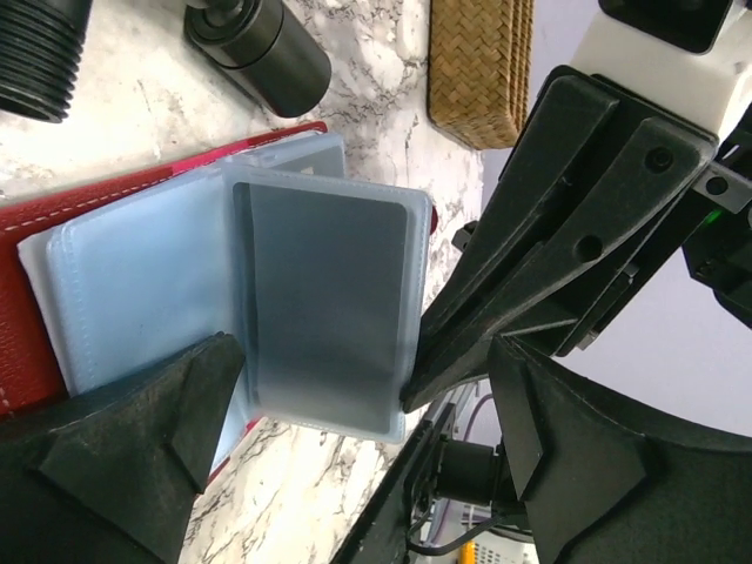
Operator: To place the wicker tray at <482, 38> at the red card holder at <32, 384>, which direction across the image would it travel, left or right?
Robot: left
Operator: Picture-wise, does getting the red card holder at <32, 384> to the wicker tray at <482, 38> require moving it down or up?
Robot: up
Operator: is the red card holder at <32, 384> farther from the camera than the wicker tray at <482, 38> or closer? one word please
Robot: closer
